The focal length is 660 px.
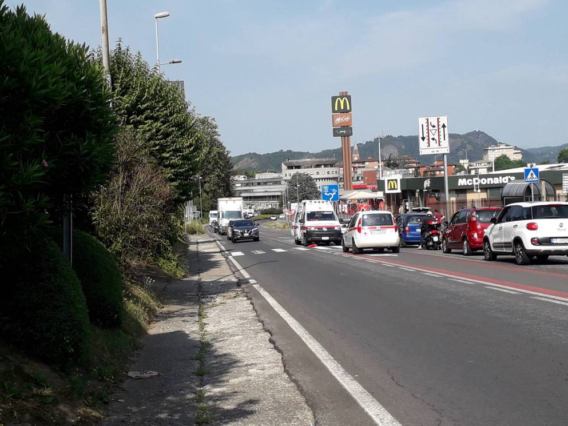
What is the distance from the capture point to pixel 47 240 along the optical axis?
7.05 metres

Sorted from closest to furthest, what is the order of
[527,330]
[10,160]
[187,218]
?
[10,160] → [527,330] → [187,218]

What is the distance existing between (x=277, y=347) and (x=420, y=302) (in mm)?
4136

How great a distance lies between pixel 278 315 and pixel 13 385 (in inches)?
270

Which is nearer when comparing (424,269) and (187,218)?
(424,269)

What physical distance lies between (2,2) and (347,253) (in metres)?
24.3

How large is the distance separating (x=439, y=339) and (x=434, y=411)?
10.3 ft

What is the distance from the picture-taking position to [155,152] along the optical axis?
2153 centimetres

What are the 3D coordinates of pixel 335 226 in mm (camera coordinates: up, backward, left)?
(-762, -38397, -2981)

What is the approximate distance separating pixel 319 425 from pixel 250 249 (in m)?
32.2

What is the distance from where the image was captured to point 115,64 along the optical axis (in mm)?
20502

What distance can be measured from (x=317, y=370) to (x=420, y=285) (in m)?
8.17

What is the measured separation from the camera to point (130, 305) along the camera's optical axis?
11.5 m

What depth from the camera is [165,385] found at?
24.8 ft

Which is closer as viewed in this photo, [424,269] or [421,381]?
[421,381]

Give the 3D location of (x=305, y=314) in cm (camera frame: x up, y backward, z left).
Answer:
(-185, -1208, -40)

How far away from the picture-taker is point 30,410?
5478 millimetres

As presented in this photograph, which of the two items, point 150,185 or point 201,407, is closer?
point 201,407

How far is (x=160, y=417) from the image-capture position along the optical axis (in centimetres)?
630

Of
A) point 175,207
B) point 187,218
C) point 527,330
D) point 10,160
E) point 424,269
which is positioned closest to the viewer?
point 10,160

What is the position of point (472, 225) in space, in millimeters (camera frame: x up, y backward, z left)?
(-467, -24573, -7000)

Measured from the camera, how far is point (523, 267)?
18526 mm

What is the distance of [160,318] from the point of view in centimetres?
1266
